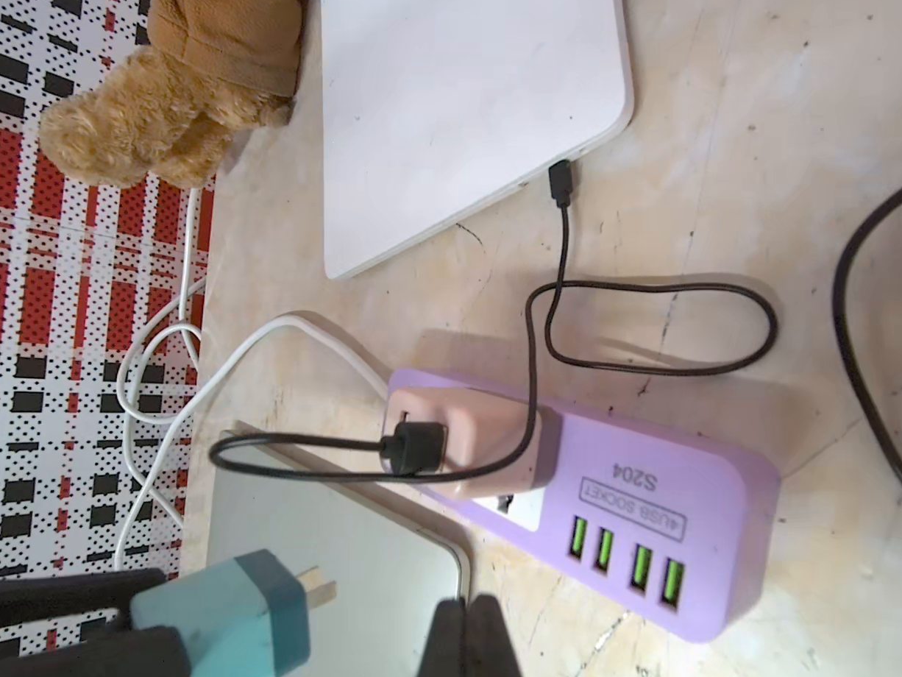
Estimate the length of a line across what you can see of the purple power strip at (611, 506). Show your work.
True size ≈ 5.2 cm
Endpoints: (573, 577), (655, 426)
Apparent size = √((655 - 573)² + (577 - 426)²) = 172 px
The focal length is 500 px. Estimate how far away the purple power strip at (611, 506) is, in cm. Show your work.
Distance from the camera = focal length · true size / apparent size = 500 · 5.2 / 172 = 15.1 cm
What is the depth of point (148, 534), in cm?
54.9
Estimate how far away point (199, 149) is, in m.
0.435
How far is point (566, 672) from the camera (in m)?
0.193
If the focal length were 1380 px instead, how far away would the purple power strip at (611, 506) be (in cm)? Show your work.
Distance from the camera = focal length · true size / apparent size = 1380 · 5.2 / 172 = 41.7 cm
